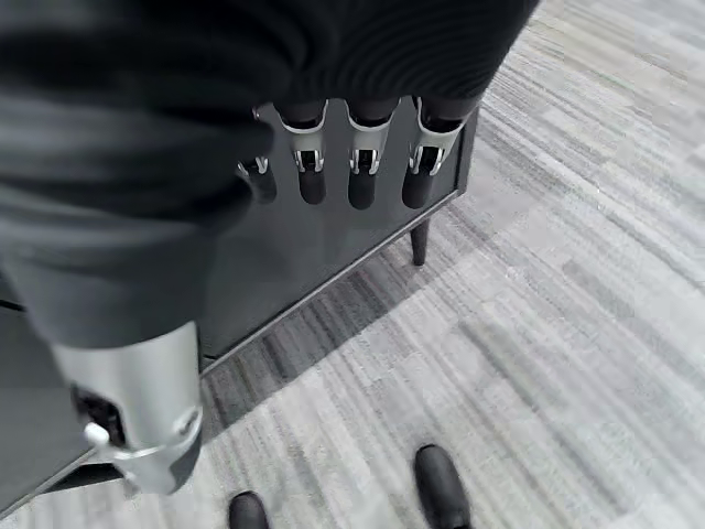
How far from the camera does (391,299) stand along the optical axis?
685 mm

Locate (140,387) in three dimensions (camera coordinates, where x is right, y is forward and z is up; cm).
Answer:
(-4.0, 7.2, -2.2)

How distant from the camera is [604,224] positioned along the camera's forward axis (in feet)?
2.105

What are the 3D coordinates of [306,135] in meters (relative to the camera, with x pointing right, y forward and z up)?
(-0.012, 0.144, 0.060)

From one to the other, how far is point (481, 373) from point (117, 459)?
0.591 m

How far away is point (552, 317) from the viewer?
59.0 cm

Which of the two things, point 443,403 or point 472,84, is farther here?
point 443,403

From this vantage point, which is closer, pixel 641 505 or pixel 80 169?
pixel 80 169

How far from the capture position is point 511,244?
0.668 metres

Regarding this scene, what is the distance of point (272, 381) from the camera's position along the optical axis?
0.683m

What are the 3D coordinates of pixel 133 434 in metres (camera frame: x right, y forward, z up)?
(-0.044, 0.077, -0.034)

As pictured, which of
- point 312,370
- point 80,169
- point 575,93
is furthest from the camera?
point 575,93

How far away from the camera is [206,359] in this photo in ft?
1.372

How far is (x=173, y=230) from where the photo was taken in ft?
0.208

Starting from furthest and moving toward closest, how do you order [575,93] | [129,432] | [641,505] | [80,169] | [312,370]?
[575,93], [312,370], [641,505], [129,432], [80,169]

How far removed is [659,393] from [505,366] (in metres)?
0.205

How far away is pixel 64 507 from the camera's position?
70.2 centimetres

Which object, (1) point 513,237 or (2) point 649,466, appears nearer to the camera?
(2) point 649,466

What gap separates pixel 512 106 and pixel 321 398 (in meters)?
0.785

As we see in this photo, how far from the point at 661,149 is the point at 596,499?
2.154ft

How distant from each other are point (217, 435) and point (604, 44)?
1223 millimetres

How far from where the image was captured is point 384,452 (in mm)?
571

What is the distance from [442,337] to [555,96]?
2.074 feet
